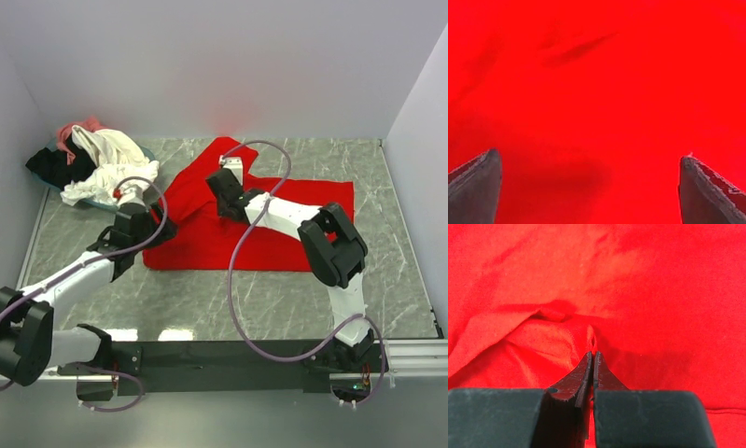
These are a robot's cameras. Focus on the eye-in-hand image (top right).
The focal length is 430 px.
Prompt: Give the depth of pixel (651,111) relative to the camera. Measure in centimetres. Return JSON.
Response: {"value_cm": 25.9}

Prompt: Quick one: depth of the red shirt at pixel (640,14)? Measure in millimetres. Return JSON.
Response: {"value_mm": 253}

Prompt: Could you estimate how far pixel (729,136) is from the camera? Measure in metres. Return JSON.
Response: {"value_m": 0.290}

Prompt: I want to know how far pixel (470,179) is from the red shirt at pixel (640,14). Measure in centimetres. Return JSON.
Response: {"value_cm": 16.6}

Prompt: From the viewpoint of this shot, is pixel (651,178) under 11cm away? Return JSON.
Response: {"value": false}

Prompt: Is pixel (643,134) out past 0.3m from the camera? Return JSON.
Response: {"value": false}

